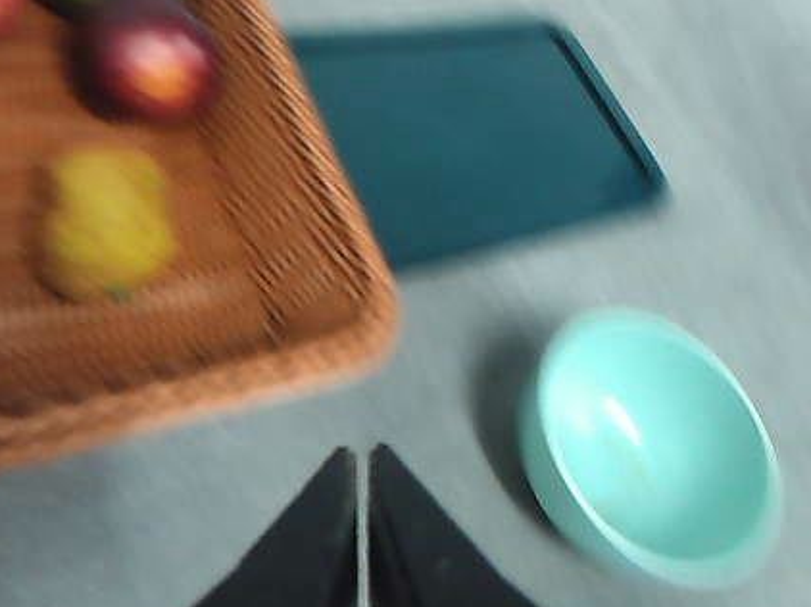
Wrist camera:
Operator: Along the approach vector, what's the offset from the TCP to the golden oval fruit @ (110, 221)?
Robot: Approx. 22 cm.
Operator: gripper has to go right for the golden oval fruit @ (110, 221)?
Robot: Nope.
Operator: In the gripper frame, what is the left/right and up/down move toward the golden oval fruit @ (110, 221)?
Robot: Left 10 cm; down 3 cm.
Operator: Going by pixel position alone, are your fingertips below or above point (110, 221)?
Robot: Below.
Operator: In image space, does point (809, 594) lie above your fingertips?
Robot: Nope.
